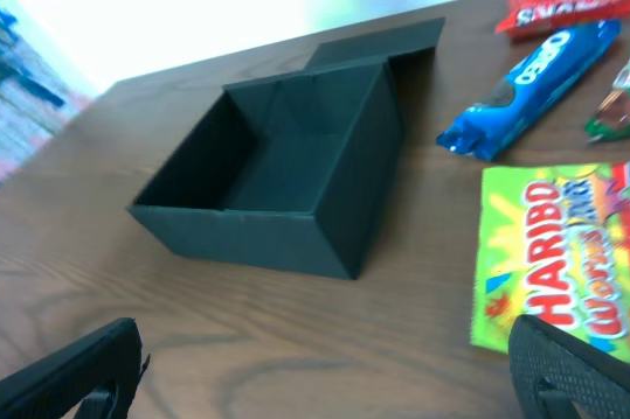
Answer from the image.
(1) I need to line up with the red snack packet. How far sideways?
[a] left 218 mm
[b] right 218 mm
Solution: b
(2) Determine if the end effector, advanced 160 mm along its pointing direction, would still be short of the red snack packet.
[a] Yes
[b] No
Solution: a
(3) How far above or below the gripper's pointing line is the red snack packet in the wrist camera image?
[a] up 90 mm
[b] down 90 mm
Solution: a
